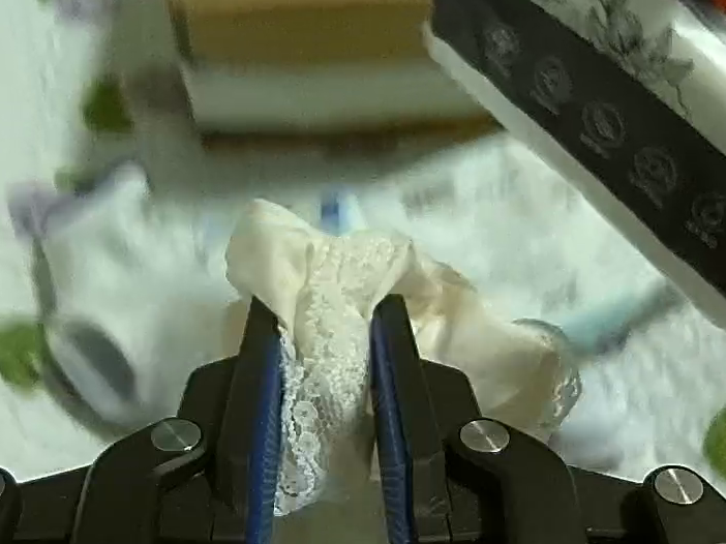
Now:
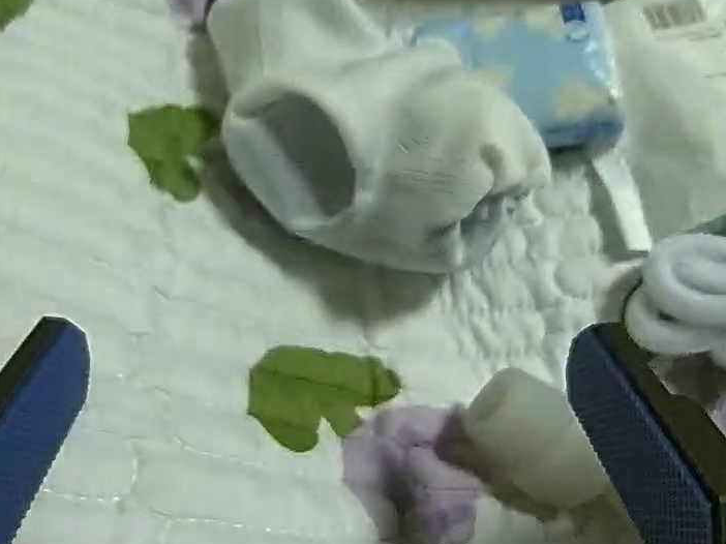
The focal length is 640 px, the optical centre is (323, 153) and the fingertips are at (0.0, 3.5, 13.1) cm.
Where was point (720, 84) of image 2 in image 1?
[462, 259]
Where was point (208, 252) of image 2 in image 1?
[48, 432]
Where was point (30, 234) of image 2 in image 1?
out of view
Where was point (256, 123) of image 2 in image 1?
[69, 345]
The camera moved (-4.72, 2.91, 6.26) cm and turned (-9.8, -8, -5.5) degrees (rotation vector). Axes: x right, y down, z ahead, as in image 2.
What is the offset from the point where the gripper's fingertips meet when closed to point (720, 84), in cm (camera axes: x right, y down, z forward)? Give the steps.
Same point in image 1: (462, 259)
Lens distortion: too large to triangulate
Depth by eye ≈ 18.9 cm
Right of the camera ≈ 13.7 cm
Down from the camera ≈ -2.4 cm
Offset = (right, down, depth) − fingertips = (13.7, -2.4, 18.9) − (0.0, 3.5, 13.1) = (13.7, -5.9, 5.8) cm
Would closing now pinch that exact spot? no
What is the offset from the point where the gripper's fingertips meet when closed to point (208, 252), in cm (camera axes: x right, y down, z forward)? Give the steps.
Same point in image 1: (48, 432)
Lens distortion: too large to triangulate
Depth by eye ≈ 15.9 cm
Right of the camera = (x − centre x) × depth / focal length = (208 − 323) × 15.9 / 640 = -2.9 cm
Down from the camera = (y − centre y) × depth / focal length = (252 − 153) × 15.9 / 640 = 2.5 cm
Offset = (right, down, depth) − fingertips = (-2.9, 2.5, 15.9) − (0.0, 3.5, 13.1) = (-2.9, -1.0, 2.8) cm
Would closing now pinch that exact spot? no
